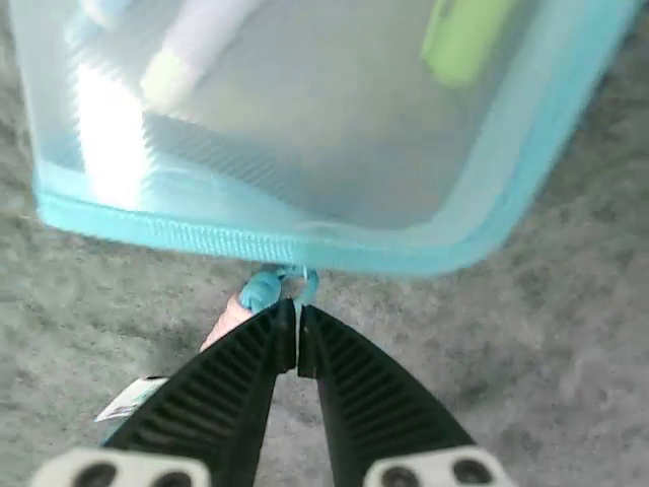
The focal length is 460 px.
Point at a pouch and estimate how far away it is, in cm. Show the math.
Location: (335, 172)
Opposite edges: (31, 137), (566, 137)
Span in pixels = 566 - 31 = 535 px
Actual span ≈ 15.6 cm
Depth = focal length * actual span / span in pixels = 460 * 15.6 / 535 = 13.4 cm
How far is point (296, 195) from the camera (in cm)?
14.3
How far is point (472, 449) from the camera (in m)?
0.078
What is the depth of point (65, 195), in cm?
14.5
